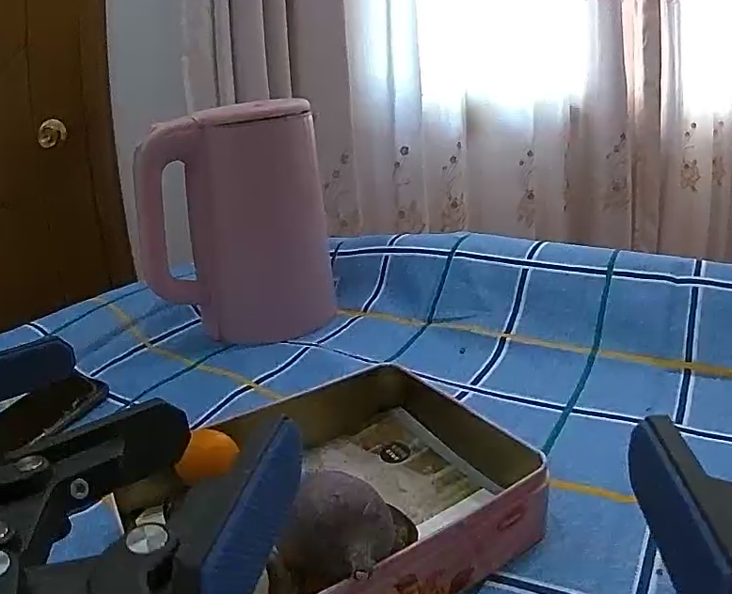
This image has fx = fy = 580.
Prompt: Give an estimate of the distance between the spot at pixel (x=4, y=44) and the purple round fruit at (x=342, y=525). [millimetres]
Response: My estimate is 1132mm.

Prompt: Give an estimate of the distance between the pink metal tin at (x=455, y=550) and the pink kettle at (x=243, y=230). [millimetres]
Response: My estimate is 351mm.

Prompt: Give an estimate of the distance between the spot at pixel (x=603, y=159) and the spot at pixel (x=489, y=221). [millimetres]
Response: My estimate is 357mm.

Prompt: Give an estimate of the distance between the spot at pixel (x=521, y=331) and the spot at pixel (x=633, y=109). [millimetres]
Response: My estimate is 1178mm.

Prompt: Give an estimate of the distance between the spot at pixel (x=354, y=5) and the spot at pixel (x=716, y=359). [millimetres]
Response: My estimate is 988mm.

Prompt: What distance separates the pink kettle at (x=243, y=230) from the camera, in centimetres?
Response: Around 50.7cm.

